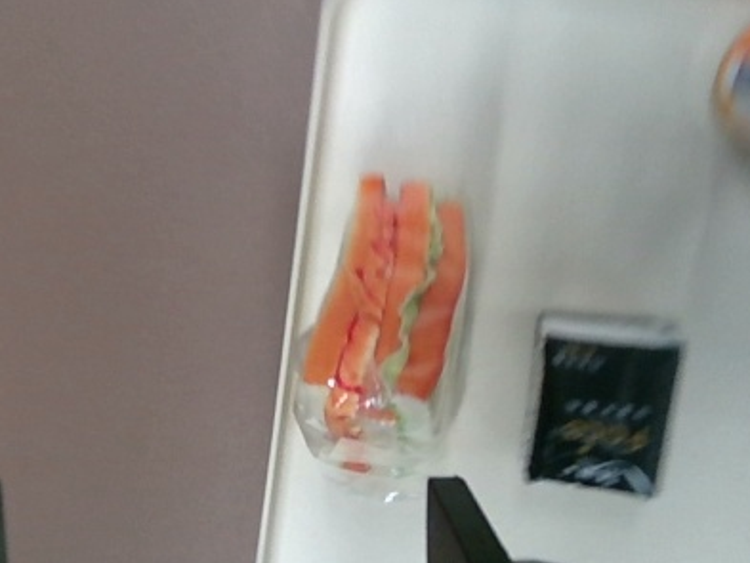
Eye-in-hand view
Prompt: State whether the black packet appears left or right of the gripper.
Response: right

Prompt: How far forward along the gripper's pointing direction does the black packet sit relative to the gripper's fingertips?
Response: 14.0 centimetres

